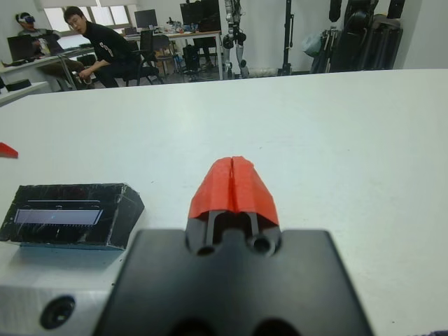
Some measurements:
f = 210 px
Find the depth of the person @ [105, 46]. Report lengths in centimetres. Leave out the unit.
214.3
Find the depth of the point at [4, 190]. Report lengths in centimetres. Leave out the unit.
26.1
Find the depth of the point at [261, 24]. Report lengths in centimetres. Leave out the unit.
272.9
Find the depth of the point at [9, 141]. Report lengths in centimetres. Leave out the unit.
39.6
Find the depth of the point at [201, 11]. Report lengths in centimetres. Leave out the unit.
293.7
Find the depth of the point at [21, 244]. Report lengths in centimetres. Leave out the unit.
17.4
